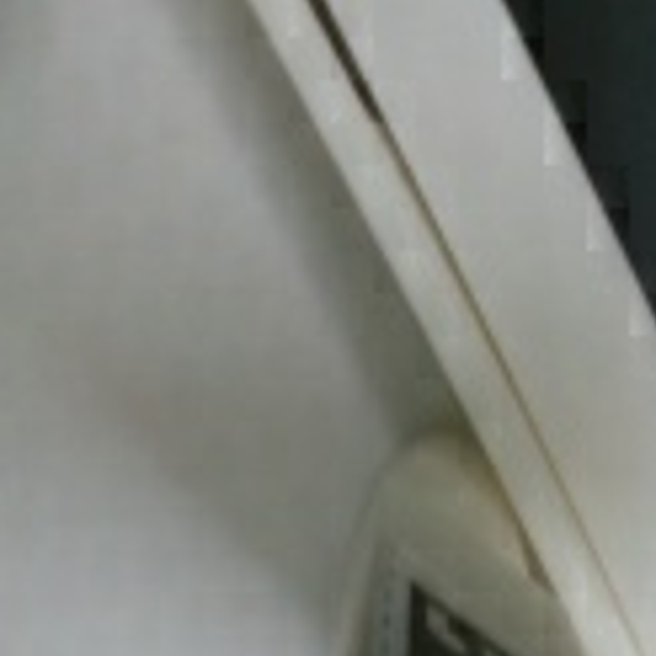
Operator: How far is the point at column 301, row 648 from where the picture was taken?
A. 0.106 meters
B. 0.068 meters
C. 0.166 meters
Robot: C
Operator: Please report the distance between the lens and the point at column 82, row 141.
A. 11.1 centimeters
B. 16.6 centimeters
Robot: B
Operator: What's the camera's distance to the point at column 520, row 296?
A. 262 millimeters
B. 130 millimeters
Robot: B
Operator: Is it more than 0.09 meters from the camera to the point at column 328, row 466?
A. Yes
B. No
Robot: A
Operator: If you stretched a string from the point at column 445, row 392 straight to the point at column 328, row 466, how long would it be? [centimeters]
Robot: 2.4 centimeters.
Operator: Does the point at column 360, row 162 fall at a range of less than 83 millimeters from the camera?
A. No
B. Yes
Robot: A
